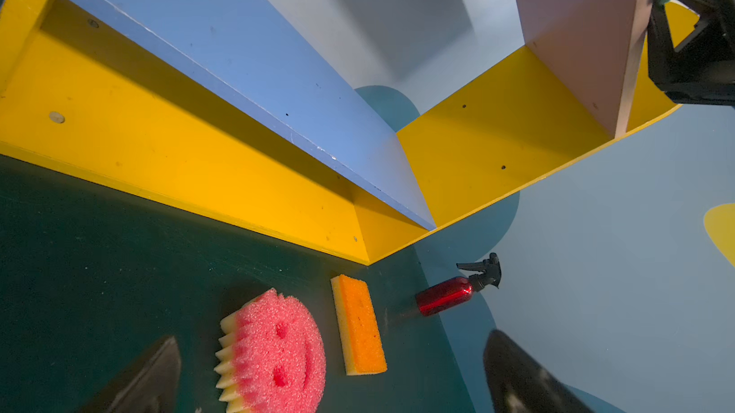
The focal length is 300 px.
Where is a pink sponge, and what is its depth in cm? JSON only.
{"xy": [270, 369], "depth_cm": 24.4}
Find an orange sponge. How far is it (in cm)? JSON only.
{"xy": [357, 321], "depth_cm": 40.1}
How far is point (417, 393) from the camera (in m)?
0.475
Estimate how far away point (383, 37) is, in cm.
54.3
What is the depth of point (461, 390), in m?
0.612
